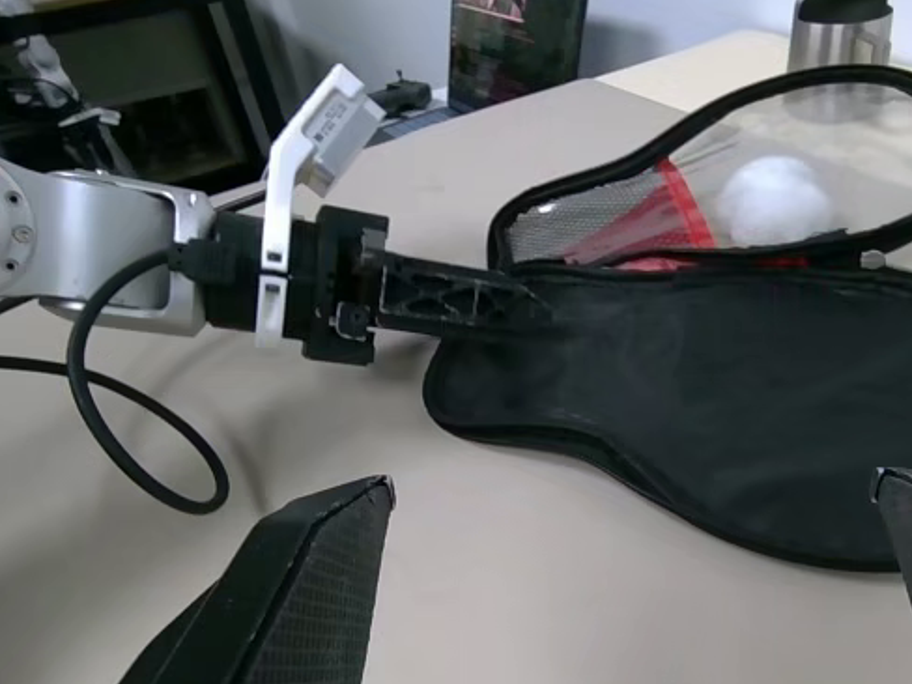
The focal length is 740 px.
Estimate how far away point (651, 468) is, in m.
0.290
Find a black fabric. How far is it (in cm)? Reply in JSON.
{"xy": [748, 400], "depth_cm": 30.9}
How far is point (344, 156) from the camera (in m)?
0.313
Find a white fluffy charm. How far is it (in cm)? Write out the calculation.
Position in the image: (774, 202)
Opposite edges: (721, 218), (819, 187)
Span in the image = √((819 − 721)² + (218 − 187)²) = 103 px
Actual span ≈ 6.2 cm
Distance from the camera = focal length × actual span ÷ span in the image = 740 × 6.2 ÷ 103 = 44.5 cm
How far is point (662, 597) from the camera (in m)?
0.256
